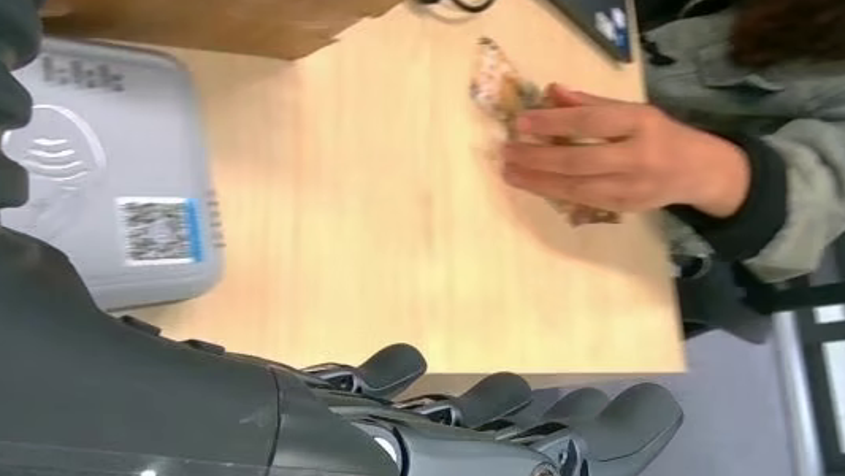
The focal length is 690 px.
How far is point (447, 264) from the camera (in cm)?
39.4
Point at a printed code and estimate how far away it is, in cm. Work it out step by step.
Location: (154, 216)
Edge pixels: (156, 199), (156, 264)
Size in the image = 264 - 199 = 65 px
Real size ≈ 2.2 cm
Depth = focal length · real size / size in the image = 690 · 2.2 / 65 = 23.4 cm
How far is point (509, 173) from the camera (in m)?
0.456
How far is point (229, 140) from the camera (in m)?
0.297
